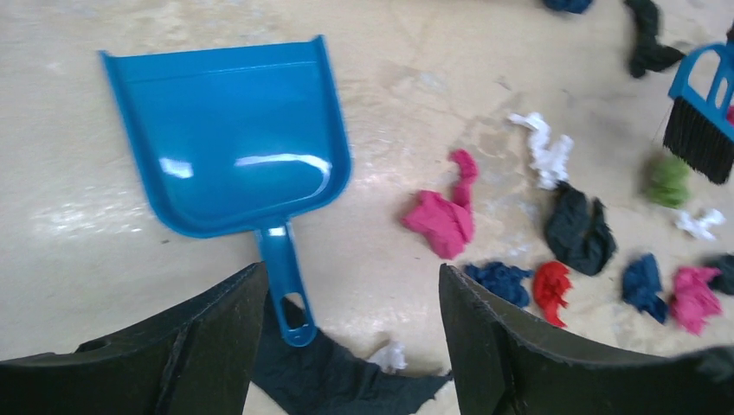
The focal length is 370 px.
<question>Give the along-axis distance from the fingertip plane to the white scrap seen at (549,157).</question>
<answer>around 14.4cm</answer>
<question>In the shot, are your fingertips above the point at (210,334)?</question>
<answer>yes</answer>
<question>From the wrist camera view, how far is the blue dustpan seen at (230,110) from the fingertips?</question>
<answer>around 13.9cm</answer>
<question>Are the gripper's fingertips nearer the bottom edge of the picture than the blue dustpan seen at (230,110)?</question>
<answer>yes</answer>
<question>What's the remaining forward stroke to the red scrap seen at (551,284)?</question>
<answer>around 7.0cm</answer>
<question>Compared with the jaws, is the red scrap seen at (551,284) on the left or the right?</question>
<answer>right</answer>
